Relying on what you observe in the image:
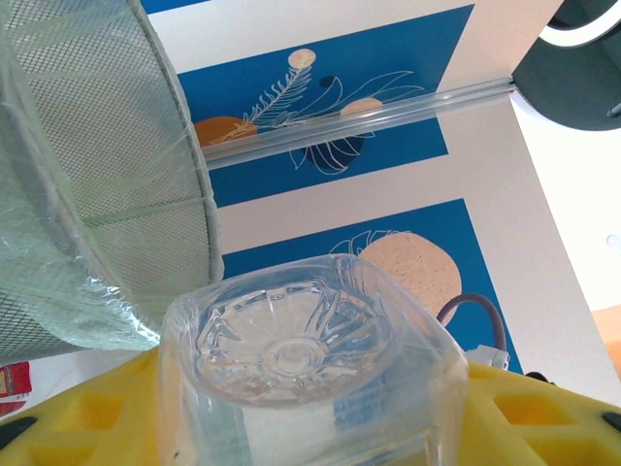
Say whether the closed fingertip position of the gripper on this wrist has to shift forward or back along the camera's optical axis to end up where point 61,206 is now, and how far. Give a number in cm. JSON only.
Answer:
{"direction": "forward", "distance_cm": 4.0}

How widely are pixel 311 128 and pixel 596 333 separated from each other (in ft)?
2.501

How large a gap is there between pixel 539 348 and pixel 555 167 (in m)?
1.447

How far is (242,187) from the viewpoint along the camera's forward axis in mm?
897

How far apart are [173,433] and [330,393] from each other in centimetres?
3.0

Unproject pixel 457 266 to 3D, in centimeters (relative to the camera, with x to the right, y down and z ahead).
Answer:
(32.3, 7.5, 84.1)

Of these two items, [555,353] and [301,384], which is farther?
[555,353]

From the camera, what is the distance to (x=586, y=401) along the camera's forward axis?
66mm

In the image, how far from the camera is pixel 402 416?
0.072 m

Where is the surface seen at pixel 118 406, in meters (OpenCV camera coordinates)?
(-0.035, 0.031, 0.068)

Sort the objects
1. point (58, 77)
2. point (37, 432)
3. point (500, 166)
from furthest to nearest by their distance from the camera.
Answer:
1. point (500, 166)
2. point (58, 77)
3. point (37, 432)

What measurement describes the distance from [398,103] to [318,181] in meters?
0.262

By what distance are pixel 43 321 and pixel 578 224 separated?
218.3 cm

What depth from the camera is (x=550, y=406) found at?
65mm

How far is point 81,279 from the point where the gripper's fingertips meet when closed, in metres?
0.107

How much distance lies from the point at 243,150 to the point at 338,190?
0.243 meters

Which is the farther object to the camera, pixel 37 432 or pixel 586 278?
pixel 586 278

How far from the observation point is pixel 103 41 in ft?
0.984

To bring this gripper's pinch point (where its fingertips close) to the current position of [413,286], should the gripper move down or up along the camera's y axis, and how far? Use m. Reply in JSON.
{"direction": "down", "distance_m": 0.084}

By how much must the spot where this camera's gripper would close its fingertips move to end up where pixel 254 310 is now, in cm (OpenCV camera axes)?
(-1.6, -1.4, 0.7)

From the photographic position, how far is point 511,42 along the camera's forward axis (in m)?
0.780

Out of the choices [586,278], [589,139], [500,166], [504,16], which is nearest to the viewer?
[504,16]

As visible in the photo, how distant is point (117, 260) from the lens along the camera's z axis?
1.136 feet

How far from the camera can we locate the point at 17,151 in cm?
12.3

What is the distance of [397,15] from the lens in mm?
630

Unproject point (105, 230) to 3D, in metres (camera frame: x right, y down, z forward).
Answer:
(-0.195, -0.002, 0.358)

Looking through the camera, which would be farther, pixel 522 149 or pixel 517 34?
pixel 522 149
